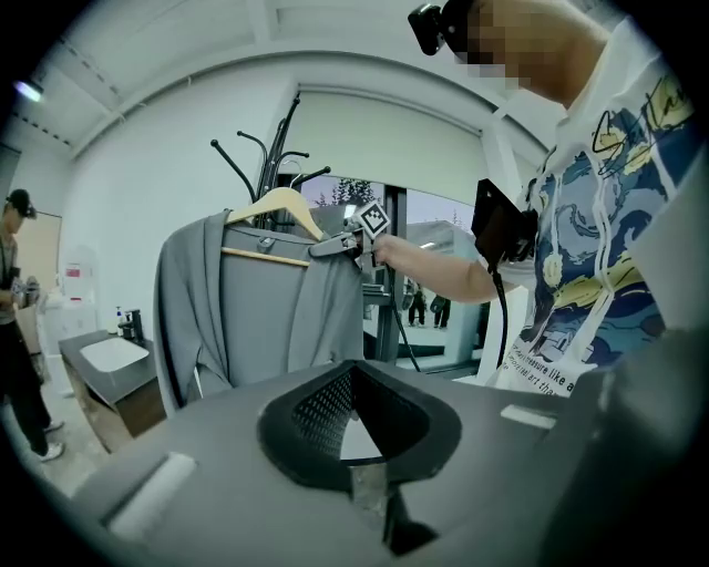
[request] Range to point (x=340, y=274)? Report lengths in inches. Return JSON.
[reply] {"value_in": 15.9}
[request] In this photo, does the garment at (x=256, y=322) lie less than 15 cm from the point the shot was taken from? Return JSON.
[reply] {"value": false}
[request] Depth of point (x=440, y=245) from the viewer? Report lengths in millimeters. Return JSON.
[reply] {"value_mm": 1077}
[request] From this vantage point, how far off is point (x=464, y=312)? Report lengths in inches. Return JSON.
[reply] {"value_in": 49.2}
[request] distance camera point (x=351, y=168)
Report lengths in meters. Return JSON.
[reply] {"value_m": 0.844}
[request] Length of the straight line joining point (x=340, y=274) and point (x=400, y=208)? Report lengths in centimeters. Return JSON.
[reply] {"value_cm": 74.1}
